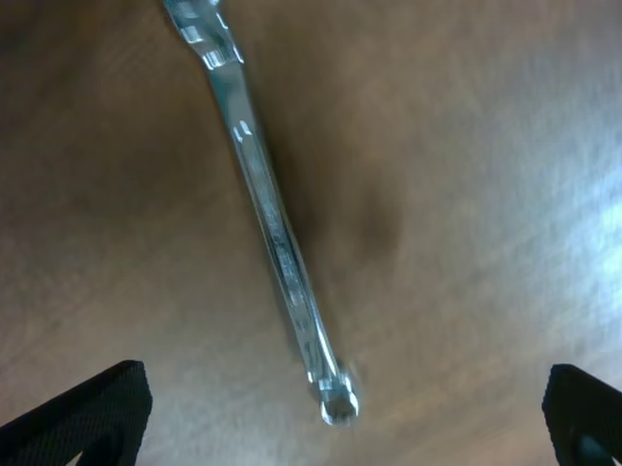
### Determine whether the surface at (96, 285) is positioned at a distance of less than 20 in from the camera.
Yep

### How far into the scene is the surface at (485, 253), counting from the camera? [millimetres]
About 139 mm from the camera.

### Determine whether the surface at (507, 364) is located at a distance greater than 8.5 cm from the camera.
Yep

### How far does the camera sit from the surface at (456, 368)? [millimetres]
The camera is 155 mm from the surface at (456, 368).

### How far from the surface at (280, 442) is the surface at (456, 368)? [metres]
Somewhere around 0.082 m.

